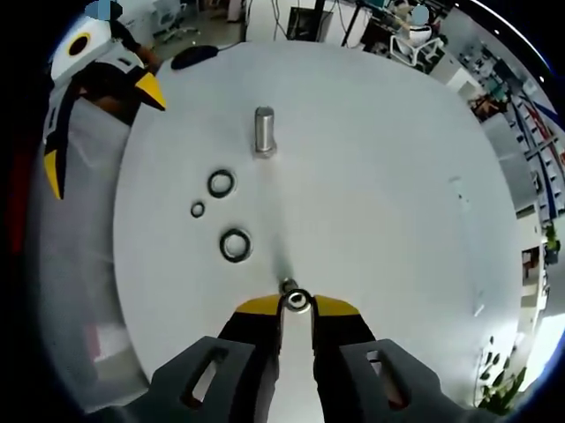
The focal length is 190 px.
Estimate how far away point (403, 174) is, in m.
0.239
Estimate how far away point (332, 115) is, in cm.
25.1
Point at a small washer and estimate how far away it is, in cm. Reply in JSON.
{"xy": [216, 193], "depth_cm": 19.6}
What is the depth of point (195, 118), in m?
0.223
